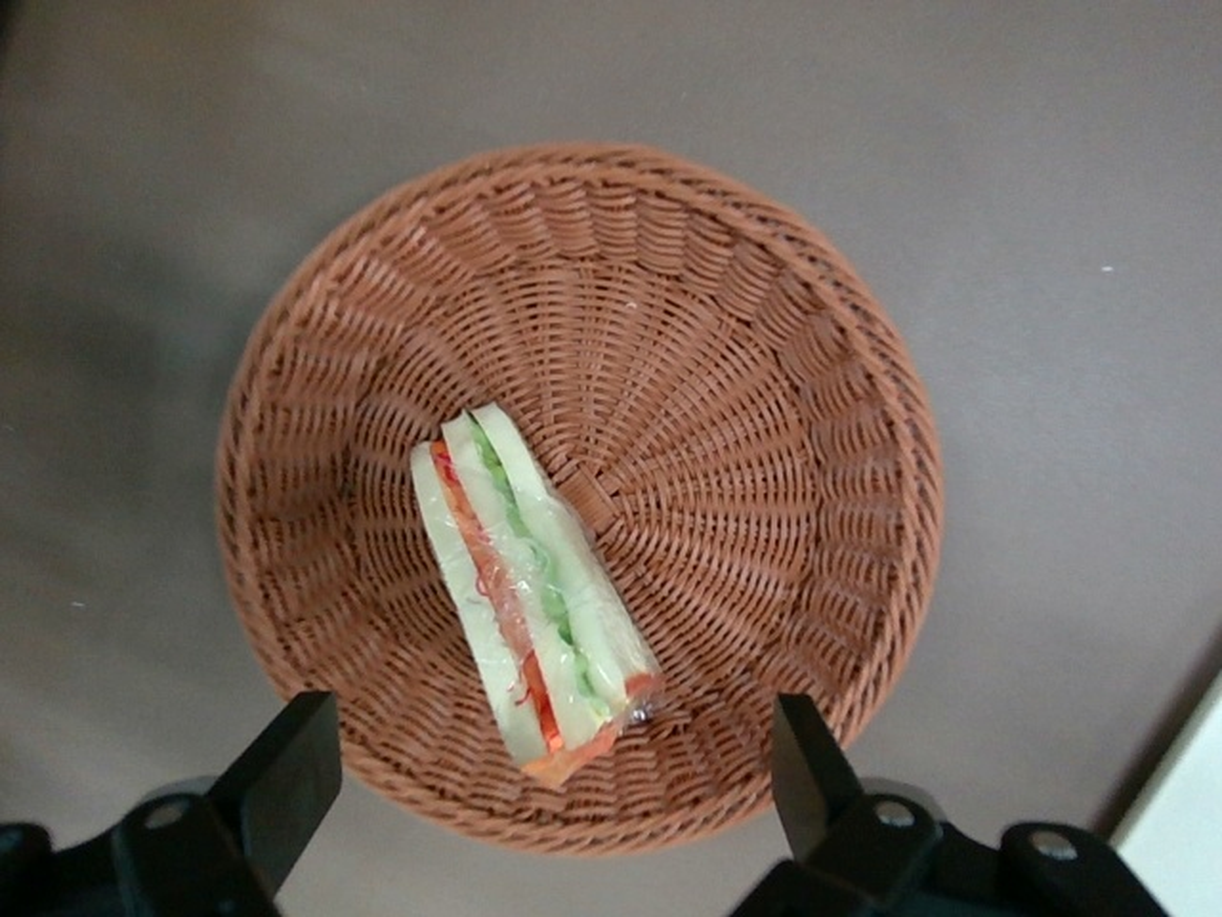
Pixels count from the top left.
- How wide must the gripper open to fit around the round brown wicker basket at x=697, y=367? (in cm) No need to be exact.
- about 29 cm
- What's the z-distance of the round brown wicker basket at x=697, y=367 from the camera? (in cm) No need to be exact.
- about 32 cm
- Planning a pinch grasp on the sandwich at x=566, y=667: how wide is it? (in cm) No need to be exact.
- about 5 cm
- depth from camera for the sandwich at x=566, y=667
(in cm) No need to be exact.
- about 24 cm
